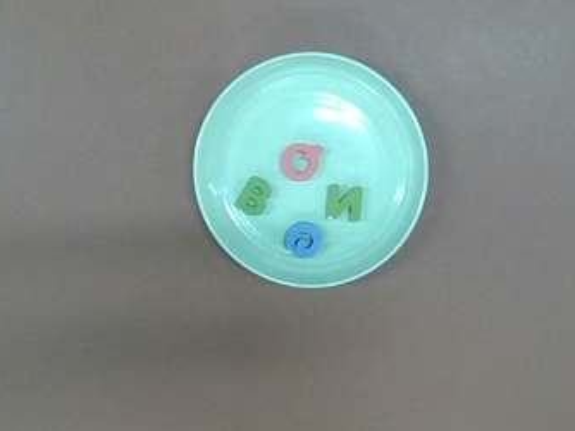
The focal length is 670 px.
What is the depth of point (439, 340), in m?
0.608
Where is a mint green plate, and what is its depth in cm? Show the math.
Location: (310, 156)
Edges: (310, 52), (310, 287)
Size in the image = 287 - 52 = 235 px
Physical size: about 19.8 cm
Distance from the camera = focal length * physical size / size in the image = 670 * 19.8 / 235 = 56.5 cm
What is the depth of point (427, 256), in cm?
59.5
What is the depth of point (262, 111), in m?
0.573
